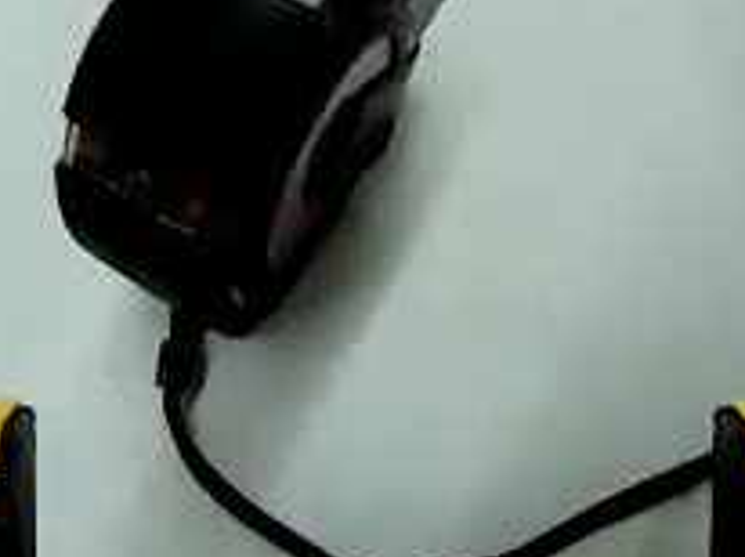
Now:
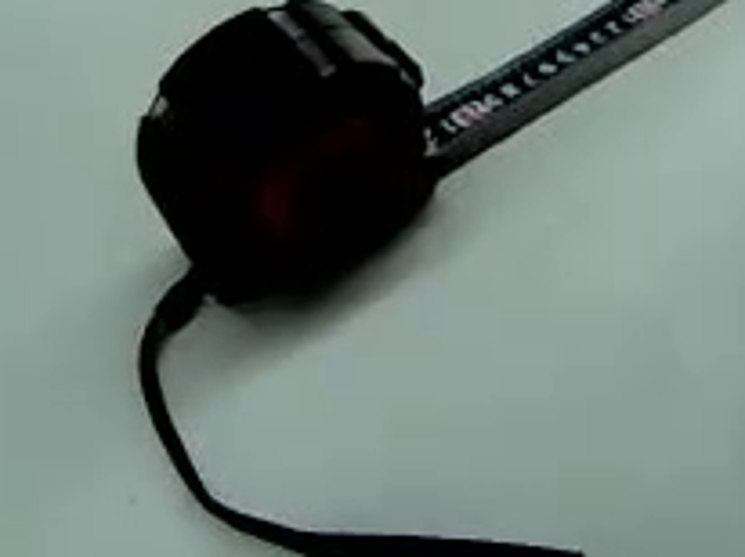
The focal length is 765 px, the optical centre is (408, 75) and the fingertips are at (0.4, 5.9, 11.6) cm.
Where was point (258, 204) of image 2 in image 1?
[282, 201]
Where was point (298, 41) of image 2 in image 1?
out of view
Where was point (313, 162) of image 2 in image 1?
[331, 118]
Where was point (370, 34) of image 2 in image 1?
out of view
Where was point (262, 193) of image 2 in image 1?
[285, 186]
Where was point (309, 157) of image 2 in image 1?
[327, 114]
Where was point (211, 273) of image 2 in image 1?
[210, 306]
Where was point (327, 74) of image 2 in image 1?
[318, 2]
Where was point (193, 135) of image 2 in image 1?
[143, 157]
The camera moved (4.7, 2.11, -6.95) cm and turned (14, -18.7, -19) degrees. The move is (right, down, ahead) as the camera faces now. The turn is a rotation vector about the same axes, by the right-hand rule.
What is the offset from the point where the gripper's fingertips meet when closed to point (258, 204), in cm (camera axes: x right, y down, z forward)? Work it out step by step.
Match in image 1: (282, 201)
Lens distortion: small
With the camera's turn undone = (282, 201) rotated by (-14, 18.7, 19) degrees = (461, 391)
Disparity in x = 461 − 258 = 203 px
Pixels from centre = 461 − 408 = 53 px
Depth = (focal length × move right − pixels from centre × move ahead) / disparity = (765 × 4.7 − 53 × (-6.95)) / 203 = (3595.5 − (-368.35)) / 203 = 3963.85 / 203 = 19.5 cm
Right of the camera = (x − centre x) × depth / focal length = (258 − 408) × 19.5 / 765 = -3.8 cm
Down from the camera = (y − centre y) × depth / focal length = (204 − 75) × 19.5 / 765 = 3.3 cm
Offset = (right, down, depth) − fingertips = (-3.8, 3.3, 19.5) − (0.4, 5.9, 11.6) = (-4.2, -2.6, 7.9) cm
Is that point where the fingertips would close? no
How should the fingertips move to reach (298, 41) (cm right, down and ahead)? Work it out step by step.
Match in image 1: out of view, so can't triangulate
Depth ≈ 20.1 cm
Right of the camera = (x − centre x) × depth / focal length = (298 − 408) × 20.1 / 765 = -2.9 cm
Down from the camera = (y − centre y) × depth / focal length = (41 − 75) × 20.1 / 765 = -0.9 cm
Offset = (right, down, depth) − fingertips = (-2.9, -0.9, 20.1) − (0.4, 5.9, 11.6) = (-3.3, -6.8, 8.5) cm
Is that point where the fingertips would close? no
